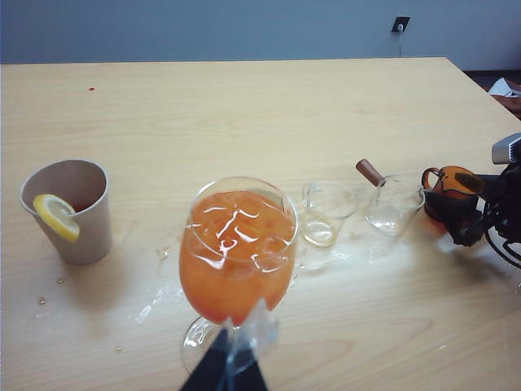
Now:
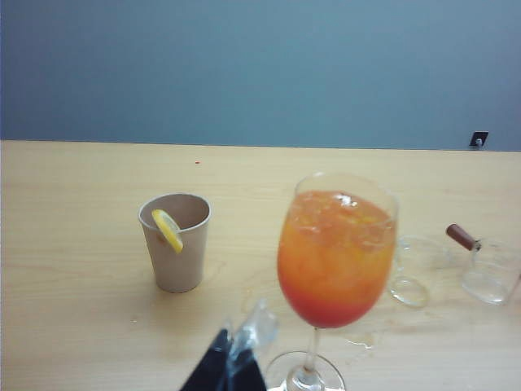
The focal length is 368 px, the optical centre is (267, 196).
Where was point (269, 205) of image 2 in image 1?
[181, 144]
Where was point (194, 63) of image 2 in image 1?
out of view
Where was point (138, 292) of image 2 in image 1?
[41, 269]
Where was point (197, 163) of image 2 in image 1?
[91, 90]
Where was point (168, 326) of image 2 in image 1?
[80, 303]
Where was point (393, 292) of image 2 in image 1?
[305, 235]
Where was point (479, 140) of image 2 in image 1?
[400, 26]
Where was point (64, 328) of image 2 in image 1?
out of view
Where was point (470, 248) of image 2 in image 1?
[376, 184]
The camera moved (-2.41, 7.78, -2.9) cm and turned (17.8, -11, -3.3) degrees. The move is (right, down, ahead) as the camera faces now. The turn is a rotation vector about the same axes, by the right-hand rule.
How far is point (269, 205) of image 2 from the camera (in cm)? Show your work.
Match in image 1: (181, 144)
Lens distortion: small
Without the rotation = (181, 144) rotated by (-17.8, 11, 3.3) degrees = (253, 257)
Shift in y = 257 - 205 = 52 px
Pixels from centre = 257 - 196 = 61 px
Depth = (focal length * move down - pixels from centre * move ahead) / shift = (368 * 7.78 - 61 * (-2.9)) / 52 = (2863.04 - (-176.9)) / 52 = 3039.94 / 52 = 58.5 cm
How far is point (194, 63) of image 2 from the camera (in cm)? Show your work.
Match in image 1: out of view, so can't triangulate
Estimated depth ~ 171.3 cm
